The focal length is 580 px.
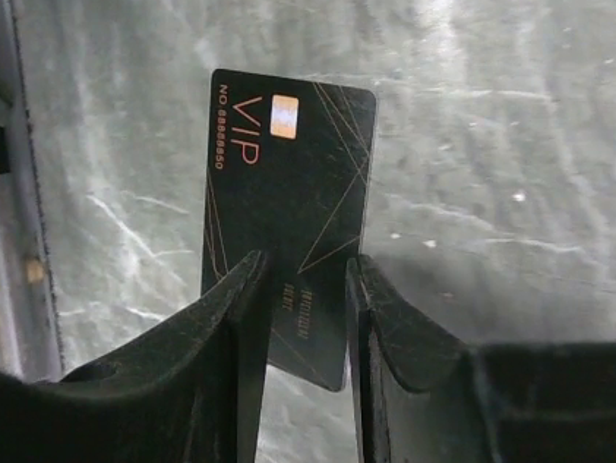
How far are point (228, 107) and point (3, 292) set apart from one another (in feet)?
0.52

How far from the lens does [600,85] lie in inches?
4.41

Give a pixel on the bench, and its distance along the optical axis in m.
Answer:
(555, 66), 0.116 m

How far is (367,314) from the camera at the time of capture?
100 mm

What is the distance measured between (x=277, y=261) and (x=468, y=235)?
5.8 centimetres

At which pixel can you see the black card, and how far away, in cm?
(288,191), 16.0 cm

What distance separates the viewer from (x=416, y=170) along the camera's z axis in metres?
0.14

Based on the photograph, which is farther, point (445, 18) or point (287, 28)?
point (287, 28)

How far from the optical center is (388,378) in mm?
69

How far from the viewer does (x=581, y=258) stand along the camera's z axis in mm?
122

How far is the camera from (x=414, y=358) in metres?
0.08

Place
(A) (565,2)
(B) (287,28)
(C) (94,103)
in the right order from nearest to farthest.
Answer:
(A) (565,2), (B) (287,28), (C) (94,103)

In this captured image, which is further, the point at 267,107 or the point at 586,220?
the point at 267,107

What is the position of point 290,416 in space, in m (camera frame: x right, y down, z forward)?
(-0.005, 0.056, 0.180)

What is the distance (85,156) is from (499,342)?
0.504ft

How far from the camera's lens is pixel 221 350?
91mm

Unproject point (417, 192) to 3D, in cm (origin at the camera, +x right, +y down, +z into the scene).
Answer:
(2.7, -1.0, 14.0)

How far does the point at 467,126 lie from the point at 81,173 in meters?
0.14

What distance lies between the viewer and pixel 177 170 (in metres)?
0.18
